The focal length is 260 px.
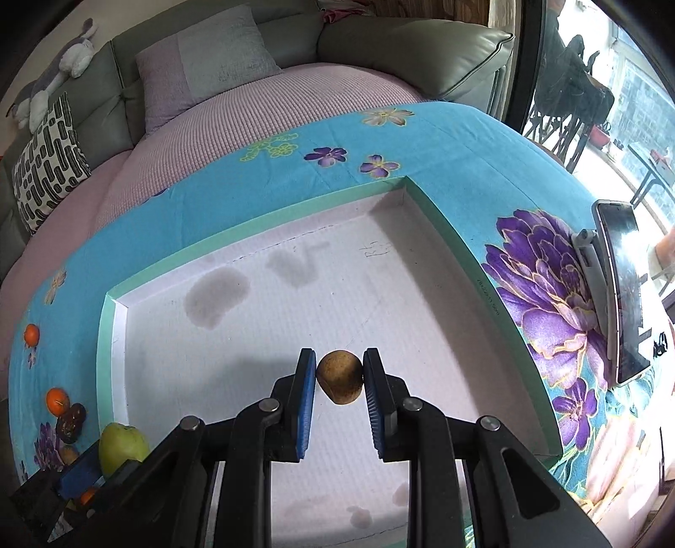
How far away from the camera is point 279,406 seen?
0.257 feet

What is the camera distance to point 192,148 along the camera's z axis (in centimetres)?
35.6

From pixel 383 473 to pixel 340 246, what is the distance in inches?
6.45

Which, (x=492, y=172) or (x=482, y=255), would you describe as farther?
(x=492, y=172)

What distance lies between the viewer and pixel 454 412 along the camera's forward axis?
134mm

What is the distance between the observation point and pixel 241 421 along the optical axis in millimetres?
70

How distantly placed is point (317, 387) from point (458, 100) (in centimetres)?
58.3

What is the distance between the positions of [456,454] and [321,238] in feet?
0.587

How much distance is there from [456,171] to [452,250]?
12.8 centimetres

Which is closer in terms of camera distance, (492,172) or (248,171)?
(492,172)

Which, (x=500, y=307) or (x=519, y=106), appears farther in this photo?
(x=519, y=106)

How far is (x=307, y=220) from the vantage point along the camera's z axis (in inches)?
7.91

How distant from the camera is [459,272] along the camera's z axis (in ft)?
0.552

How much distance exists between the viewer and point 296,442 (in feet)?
0.224

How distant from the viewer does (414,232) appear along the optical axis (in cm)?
20.0

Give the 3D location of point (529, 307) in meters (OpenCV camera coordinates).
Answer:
(0.149, 0.013, 0.158)

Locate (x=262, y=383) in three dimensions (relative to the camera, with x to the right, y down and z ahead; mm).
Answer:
(-48, 61, 156)
